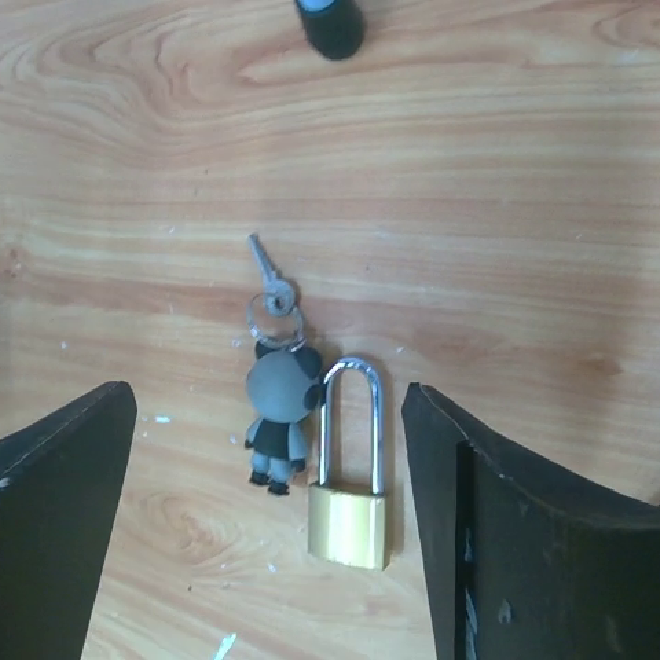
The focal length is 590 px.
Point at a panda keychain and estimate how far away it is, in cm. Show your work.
Location: (283, 378)
Opposite edges: (282, 495), (286, 281)
Size in pixels = √((286 - 282)² + (495 - 281)²) = 214 px
Physical size ≈ 8.0 cm
Distance from the camera = focal length × physical size / size in pixels = 590 × 8.0 / 214 = 22.1 cm
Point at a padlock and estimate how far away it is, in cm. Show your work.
Location: (348, 512)
Opposite edges: (347, 356), (347, 565)
Size in pixels = 565 - 356 = 209 px
Physical size ≈ 7.3 cm
Distance from the camera = focal length × physical size / size in pixels = 590 × 7.3 / 209 = 20.6 cm
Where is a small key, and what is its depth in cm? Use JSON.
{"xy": [279, 289], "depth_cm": 22.5}
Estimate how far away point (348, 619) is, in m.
0.224
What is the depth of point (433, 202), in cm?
19.6
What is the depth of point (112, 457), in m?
0.133
